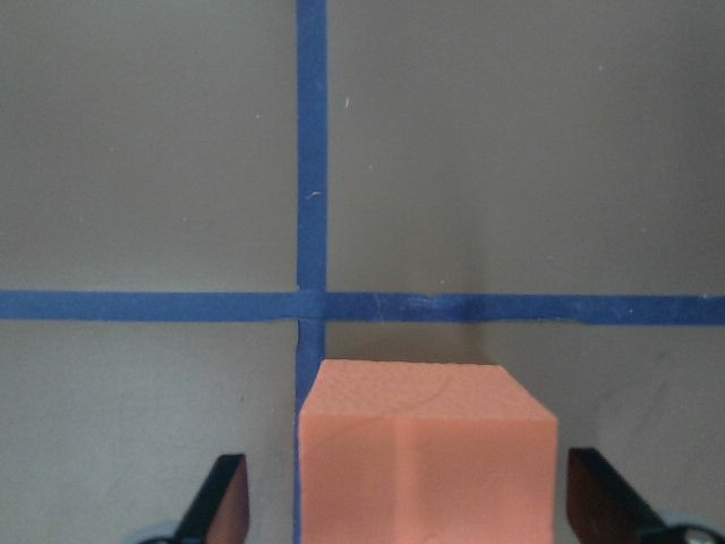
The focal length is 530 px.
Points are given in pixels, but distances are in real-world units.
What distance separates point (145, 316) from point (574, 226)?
148 mm

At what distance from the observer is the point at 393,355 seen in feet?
0.584

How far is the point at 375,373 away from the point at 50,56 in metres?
0.153

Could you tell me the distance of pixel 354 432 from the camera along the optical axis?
0.118 meters

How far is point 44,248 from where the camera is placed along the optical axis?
181 mm

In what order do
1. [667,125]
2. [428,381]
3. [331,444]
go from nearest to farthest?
1. [331,444]
2. [428,381]
3. [667,125]

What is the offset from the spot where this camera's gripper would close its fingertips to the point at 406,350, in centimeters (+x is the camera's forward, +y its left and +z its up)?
(1.8, -0.2, 3.1)

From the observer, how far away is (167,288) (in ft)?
0.591

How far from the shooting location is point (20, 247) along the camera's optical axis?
181mm

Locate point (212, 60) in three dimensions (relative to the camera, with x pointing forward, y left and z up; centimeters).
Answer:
(17.7, 5.1, 7.1)

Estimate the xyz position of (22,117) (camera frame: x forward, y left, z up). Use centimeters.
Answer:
(17.9, 11.7, 5.3)

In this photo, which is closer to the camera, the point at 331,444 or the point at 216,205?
the point at 331,444

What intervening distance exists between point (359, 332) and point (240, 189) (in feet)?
0.206

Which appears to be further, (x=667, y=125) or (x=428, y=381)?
(x=667, y=125)

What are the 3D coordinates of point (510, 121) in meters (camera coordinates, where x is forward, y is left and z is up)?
(0.174, -0.048, 0.050)

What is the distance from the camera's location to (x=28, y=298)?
0.182m

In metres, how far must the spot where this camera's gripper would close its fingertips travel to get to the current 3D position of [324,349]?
0.045

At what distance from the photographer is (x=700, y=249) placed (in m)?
0.173

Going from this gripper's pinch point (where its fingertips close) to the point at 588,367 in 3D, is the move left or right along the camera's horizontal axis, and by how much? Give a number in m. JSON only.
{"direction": "right", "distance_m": 0.063}

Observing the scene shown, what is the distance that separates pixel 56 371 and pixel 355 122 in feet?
0.439

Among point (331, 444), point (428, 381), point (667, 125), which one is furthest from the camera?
point (667, 125)

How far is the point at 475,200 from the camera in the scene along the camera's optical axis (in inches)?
6.90

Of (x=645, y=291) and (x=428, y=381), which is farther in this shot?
(x=645, y=291)

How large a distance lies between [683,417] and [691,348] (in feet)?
0.077

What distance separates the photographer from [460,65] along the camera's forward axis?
0.174m

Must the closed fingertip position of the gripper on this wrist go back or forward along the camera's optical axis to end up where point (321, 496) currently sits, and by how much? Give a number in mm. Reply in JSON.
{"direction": "back", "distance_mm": 42}

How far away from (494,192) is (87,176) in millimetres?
138
